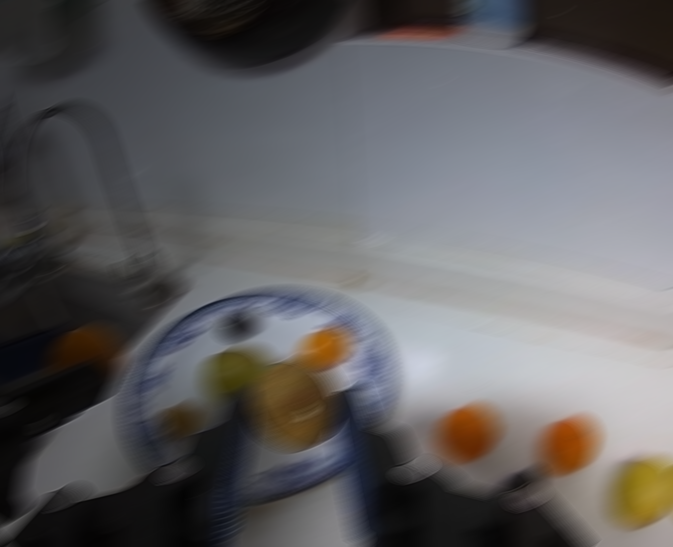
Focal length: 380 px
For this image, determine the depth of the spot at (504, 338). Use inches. approximately 13.4 inches
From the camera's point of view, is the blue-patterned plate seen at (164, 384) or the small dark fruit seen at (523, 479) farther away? the blue-patterned plate
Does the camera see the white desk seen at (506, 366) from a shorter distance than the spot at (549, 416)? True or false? false
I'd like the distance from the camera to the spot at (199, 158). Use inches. approximately 16.3 inches
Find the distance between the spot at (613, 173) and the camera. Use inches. approximately 10.5 inches
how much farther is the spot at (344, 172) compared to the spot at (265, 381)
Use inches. approximately 10.0 inches
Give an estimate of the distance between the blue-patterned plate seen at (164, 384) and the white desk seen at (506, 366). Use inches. approximately 11.9 inches
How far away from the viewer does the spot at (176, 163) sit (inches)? approximately 16.9 inches
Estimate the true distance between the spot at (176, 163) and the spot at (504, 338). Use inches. approximately 16.4 inches
